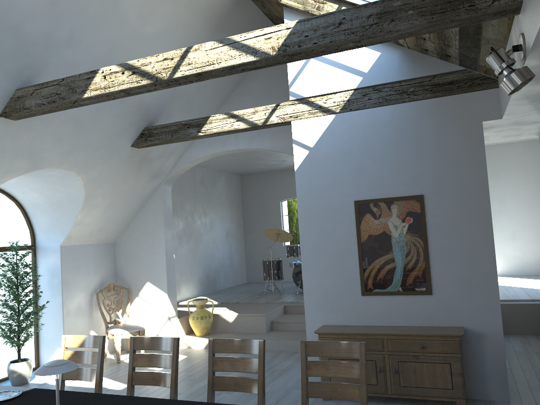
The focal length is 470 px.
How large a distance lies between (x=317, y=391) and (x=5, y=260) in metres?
4.86

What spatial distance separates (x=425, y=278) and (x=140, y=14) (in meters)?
4.07

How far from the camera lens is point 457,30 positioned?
3.96m

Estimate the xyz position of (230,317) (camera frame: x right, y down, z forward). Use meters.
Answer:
(-0.68, 1.95, 7.93)

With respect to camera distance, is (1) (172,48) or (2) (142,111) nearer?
(1) (172,48)

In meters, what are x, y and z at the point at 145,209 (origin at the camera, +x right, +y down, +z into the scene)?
(-2.07, 0.11, 7.80)

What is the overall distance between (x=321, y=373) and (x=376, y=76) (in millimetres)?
3313

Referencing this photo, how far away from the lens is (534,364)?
18.5 feet

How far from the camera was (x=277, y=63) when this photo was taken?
143 inches

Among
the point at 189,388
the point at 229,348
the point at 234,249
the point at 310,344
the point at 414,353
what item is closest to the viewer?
the point at 310,344

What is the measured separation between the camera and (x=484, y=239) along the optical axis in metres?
4.69

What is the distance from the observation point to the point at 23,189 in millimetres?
6594

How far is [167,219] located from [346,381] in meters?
4.16

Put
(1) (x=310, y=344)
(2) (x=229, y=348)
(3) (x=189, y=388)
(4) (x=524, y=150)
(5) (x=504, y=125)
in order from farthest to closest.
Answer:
1. (4) (x=524, y=150)
2. (3) (x=189, y=388)
3. (5) (x=504, y=125)
4. (2) (x=229, y=348)
5. (1) (x=310, y=344)

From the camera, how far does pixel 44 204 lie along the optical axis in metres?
6.80

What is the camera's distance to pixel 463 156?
479cm

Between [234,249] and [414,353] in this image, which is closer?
[414,353]

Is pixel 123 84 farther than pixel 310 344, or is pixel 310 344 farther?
pixel 123 84

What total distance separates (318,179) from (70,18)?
2.99m

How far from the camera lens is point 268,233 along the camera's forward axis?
385 inches

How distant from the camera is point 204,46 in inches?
147

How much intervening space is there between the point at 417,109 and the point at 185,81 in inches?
99.1

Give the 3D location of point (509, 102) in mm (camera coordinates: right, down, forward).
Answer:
(2063, -860, 4026)
